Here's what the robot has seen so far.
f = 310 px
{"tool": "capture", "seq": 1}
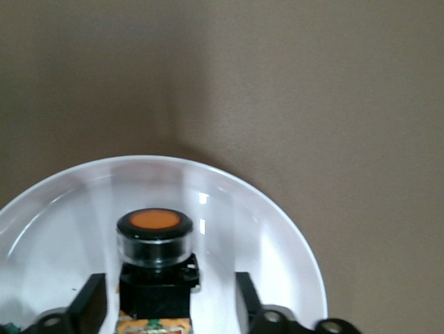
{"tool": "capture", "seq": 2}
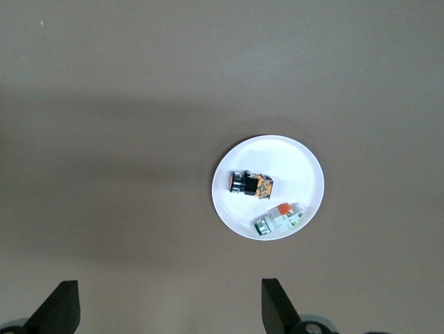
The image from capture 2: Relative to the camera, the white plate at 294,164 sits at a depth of 50.9 cm.
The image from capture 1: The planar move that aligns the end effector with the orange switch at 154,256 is 0.4 cm to the left and 3.0 cm up.
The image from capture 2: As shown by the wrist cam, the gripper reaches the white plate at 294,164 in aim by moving up.
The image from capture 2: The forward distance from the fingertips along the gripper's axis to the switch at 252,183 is 34.0 cm.
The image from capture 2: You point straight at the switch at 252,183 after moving 11.4 cm to the right and 0.2 cm up.
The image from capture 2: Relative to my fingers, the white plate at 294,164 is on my right.
